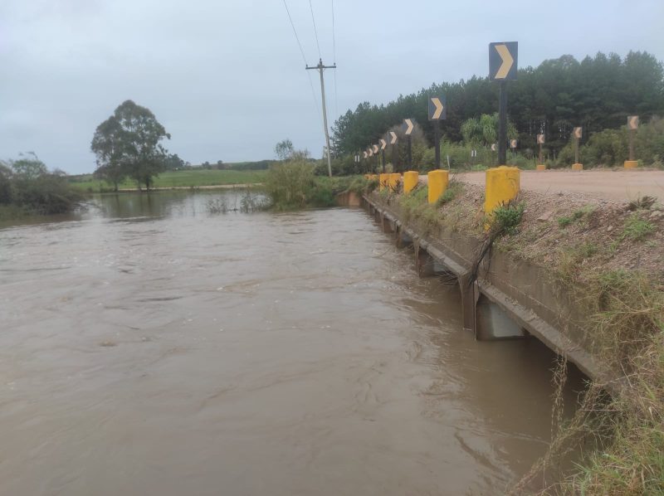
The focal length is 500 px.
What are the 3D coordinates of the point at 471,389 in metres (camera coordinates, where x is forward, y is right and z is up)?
(4.30, 1.19, -1.21)

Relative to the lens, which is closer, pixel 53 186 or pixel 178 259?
pixel 178 259

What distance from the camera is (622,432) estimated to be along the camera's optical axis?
97.9 inches

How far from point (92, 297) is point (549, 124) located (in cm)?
4038

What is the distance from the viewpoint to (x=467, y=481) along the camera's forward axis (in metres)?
3.10

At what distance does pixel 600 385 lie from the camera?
2.80 m

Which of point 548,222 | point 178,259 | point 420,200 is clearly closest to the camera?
point 548,222

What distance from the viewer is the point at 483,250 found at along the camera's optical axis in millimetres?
5160

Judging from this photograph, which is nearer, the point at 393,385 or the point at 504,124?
the point at 393,385

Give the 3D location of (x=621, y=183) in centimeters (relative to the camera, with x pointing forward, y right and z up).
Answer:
(727, 418, 93)

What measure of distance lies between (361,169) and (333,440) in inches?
1340

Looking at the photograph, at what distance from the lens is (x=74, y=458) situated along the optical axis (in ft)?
11.5

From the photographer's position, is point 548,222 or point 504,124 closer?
point 548,222

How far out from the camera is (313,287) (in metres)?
8.21

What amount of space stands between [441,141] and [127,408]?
3238 centimetres

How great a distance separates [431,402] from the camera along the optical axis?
4102mm

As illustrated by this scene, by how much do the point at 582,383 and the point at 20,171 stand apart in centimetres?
3459

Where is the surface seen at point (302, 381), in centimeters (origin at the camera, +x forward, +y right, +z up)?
(459, -27, -122)

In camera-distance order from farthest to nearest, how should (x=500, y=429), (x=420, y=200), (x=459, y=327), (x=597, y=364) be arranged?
(x=420, y=200), (x=459, y=327), (x=500, y=429), (x=597, y=364)

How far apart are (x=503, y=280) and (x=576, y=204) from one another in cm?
94

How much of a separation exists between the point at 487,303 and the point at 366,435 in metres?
2.24

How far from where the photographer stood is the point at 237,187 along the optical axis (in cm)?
2839

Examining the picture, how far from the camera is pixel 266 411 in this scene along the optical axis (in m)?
4.07
